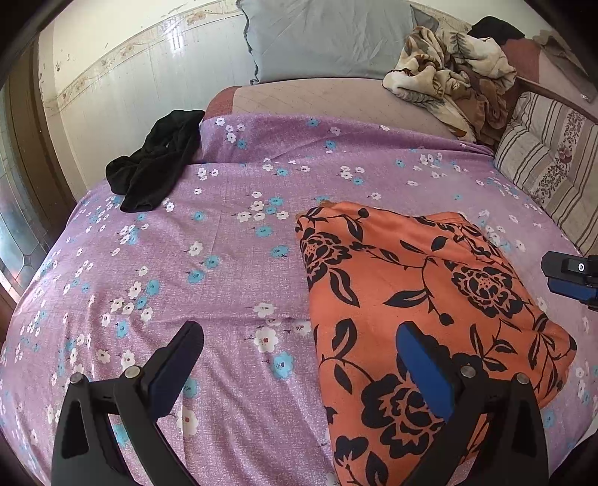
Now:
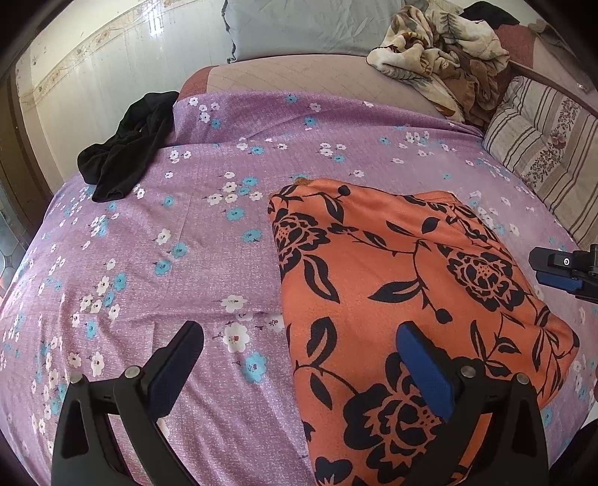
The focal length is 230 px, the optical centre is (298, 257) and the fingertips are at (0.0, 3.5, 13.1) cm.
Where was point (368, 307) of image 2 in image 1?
[383, 311]
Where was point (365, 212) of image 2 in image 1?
[381, 232]
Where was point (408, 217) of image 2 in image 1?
[419, 236]
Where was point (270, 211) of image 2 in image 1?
[297, 230]
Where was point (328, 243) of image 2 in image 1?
[350, 259]
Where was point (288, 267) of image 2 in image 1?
[316, 278]
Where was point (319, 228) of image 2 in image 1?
[342, 246]
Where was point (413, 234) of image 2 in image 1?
[423, 252]
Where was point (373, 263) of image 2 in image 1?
[388, 275]
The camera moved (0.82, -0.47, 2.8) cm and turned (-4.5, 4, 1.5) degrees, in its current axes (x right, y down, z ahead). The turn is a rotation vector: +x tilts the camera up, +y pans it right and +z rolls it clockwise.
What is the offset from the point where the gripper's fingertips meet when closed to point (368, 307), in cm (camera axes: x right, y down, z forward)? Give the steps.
Match in image 1: (383, 311)
Lens distortion: too large to triangulate
Depth ≈ 11.9 cm
Right of the camera ≈ 3.8 cm
Down from the camera ≈ 2.7 cm
From the fingertips = (right, down, depth) - fingertips = (3.8, 2.7, 11.9) - (0.0, 3.5, 13.1) = (3.8, -0.8, -1.2) cm
Between the fingers? maybe
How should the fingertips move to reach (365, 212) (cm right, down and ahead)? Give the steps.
Match in image 1: (381, 232)
Lens distortion: small
With the camera's turn undone = (381, 232) rotated by (4.5, -4, -1.5) degrees = (363, 212)
Disparity in x = 363 - 365 = -2 px, too small to triangulate
Depth ≈ 20.6 cm
Right of the camera ≈ 6.3 cm
Down from the camera ≈ -4.2 cm
From the fingertips = (right, down, depth) - fingertips = (6.3, -4.2, 20.6) - (0.0, 3.5, 13.1) = (6.3, -7.7, 7.5) cm
Between the fingers? no
